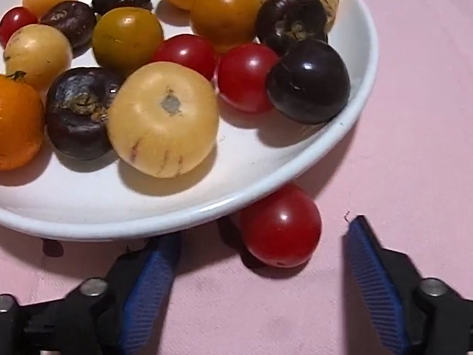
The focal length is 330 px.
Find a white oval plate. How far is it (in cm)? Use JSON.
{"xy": [324, 149], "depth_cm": 10.9}
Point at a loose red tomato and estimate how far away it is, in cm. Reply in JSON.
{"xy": [280, 226], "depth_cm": 10.4}
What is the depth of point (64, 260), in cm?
11.0
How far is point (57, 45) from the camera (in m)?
0.134
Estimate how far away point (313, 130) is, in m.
0.136
